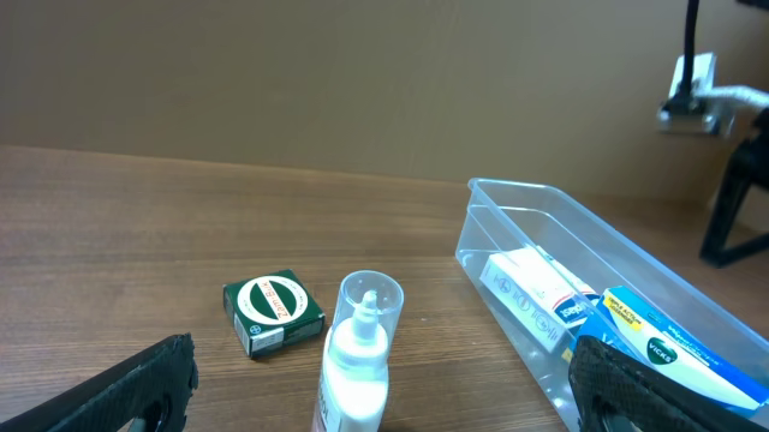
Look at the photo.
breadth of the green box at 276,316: 6cm
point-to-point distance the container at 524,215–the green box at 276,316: 33cm
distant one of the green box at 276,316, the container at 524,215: the container
